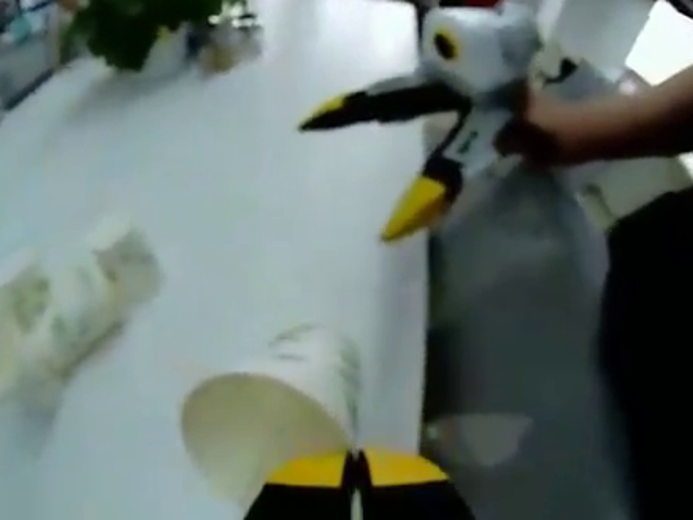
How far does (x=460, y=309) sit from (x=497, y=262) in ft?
0.199

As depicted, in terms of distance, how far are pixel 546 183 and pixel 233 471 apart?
324mm

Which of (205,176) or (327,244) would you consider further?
(205,176)

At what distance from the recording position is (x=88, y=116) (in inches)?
19.93

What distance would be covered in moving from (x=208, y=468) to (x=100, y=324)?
8.99 inches

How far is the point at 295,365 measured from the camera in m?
0.119

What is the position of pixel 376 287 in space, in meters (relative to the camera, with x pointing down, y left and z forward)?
(0.028, -0.030, 0.338)

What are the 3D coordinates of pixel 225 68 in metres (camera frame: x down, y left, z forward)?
(-0.423, 0.257, 0.618)

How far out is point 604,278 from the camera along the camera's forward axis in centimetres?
20.7

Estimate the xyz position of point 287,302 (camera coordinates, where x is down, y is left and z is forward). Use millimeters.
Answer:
(39, 56, 316)

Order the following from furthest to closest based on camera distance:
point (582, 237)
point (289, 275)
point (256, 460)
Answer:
1. point (289, 275)
2. point (582, 237)
3. point (256, 460)

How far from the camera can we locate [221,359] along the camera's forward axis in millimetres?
275

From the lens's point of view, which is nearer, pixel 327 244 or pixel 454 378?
pixel 454 378

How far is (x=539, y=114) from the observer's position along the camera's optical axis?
9.66 inches

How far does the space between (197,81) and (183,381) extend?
603 mm

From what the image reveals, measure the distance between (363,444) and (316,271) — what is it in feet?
0.566

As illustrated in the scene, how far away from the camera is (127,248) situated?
25.1 cm

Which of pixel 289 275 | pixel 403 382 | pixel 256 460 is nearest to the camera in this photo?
pixel 256 460

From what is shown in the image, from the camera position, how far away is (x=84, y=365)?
246 millimetres

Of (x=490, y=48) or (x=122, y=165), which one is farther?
(x=122, y=165)

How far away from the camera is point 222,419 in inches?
4.05

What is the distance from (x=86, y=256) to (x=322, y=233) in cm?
29.0

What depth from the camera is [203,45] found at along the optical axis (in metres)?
0.576
